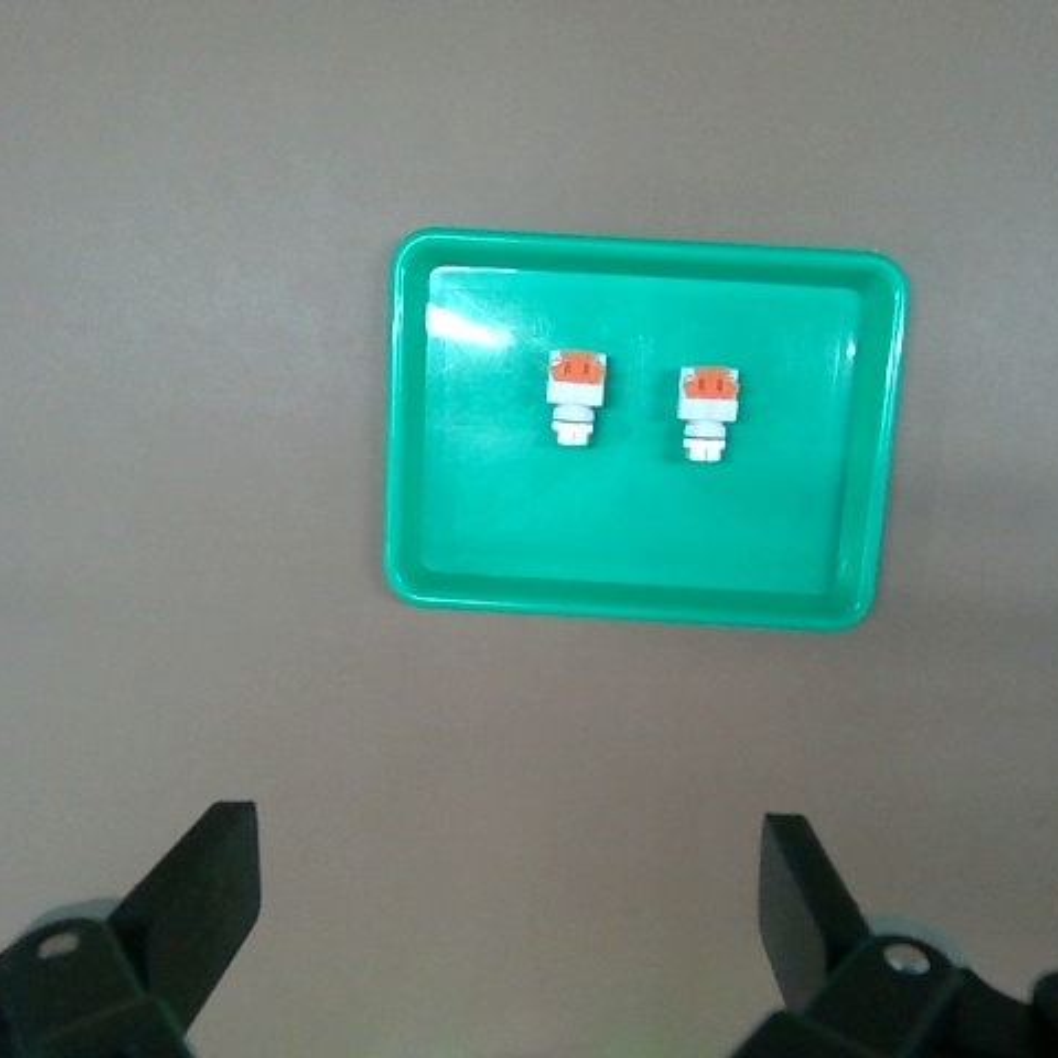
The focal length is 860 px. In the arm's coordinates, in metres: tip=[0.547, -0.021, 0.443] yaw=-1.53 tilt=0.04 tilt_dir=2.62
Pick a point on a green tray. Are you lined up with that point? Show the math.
Green tray: pixel (516, 523)
Going straight down, the gripper lands at: (564, 549)
Gap right in the picture ~ -0.033 m
Gap up in the picture ~ 0.019 m
Picture right, in the arm's axes = (cos(yaw), sin(yaw)) = (cos(-1.53), sin(-1.53)) = (0.041, -0.999)
Picture up, in the arm's axes = (-sin(yaw), cos(yaw)) = (0.999, 0.041)
Move = gap right * picture right + gap up * picture up = -0.033 * (0.041, -0.999) + 0.019 * (0.999, 0.041) = (0.018, 0.034) m
Goal = tip + move = (0.547, -0.021) + (0.018, 0.034) = (0.565, 0.013) m
Length of the move = sqrt(0.018**2 + 0.034**2) = 0.038 m
Lined up (within 0.02 m)? 0.038 >= 0.02, so no
